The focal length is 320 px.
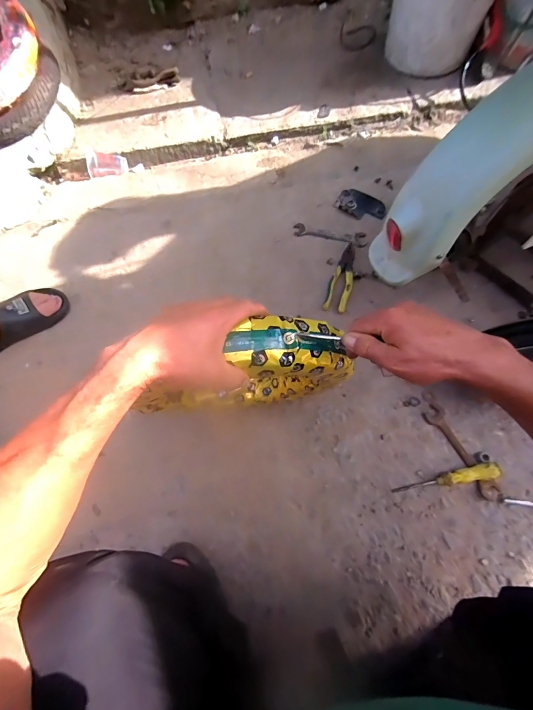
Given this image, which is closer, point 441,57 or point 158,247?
point 158,247

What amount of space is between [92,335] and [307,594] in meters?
0.76

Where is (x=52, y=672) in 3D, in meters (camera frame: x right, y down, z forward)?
(-0.143, 0.212, 0.211)

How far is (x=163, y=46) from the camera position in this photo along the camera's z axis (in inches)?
45.60

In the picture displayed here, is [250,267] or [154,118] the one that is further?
[154,118]

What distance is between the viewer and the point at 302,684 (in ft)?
1.75

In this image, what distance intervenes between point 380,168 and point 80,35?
1.22 m

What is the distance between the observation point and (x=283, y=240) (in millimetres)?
847

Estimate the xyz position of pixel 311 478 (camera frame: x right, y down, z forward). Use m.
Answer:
(0.092, 0.251, 0.642)

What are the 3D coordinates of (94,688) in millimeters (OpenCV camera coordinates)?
(-120, 232, 219)

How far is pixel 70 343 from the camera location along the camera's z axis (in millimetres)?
807

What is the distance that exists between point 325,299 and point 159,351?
56.1 cm

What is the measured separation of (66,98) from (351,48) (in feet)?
3.21

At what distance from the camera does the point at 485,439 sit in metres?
0.67

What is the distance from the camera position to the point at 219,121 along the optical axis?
1.02 metres

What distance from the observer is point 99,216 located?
0.91 meters

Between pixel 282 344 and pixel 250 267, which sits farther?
pixel 250 267

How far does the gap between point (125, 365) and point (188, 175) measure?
2.824 ft

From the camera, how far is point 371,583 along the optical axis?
58.5 centimetres

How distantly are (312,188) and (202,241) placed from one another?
36.0cm

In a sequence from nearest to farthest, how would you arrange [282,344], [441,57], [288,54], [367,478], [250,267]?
[282,344] → [367,478] → [250,267] → [441,57] → [288,54]

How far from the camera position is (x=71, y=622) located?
0.23 meters

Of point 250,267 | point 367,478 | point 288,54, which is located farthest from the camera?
point 288,54
